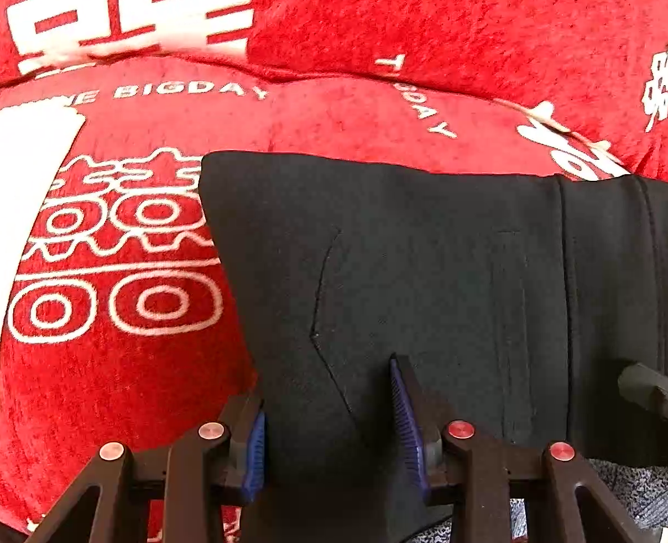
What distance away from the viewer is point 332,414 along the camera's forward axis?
10.8 cm

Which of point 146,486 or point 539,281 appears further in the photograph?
point 539,281

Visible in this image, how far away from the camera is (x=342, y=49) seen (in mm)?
363

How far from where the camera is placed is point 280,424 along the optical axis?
102 millimetres

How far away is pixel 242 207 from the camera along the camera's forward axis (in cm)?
13.0

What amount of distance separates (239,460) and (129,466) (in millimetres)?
29

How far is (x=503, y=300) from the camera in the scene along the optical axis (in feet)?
0.455

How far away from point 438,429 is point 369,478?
4.1 cm

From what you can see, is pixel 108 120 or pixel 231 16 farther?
pixel 231 16

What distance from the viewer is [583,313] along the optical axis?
5.46 inches

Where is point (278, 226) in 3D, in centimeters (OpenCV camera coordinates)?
(-2.1, -1.7, 12.8)

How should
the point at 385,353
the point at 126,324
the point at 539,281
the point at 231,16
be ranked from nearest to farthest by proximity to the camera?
the point at 385,353
the point at 539,281
the point at 126,324
the point at 231,16

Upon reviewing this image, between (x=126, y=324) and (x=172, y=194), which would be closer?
(x=126, y=324)

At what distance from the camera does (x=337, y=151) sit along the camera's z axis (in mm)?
315

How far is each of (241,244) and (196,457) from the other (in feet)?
0.259

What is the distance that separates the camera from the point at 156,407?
179mm

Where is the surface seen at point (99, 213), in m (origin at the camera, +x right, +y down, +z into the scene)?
(-0.183, -0.046, 0.218)

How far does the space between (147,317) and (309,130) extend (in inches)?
9.65

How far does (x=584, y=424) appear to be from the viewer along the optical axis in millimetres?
123

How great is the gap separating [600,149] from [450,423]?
0.701m

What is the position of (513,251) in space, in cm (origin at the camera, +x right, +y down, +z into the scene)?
(8.5, -0.9, 14.5)

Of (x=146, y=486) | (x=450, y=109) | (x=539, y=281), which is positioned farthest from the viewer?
(x=450, y=109)

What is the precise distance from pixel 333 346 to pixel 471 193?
9.8 cm
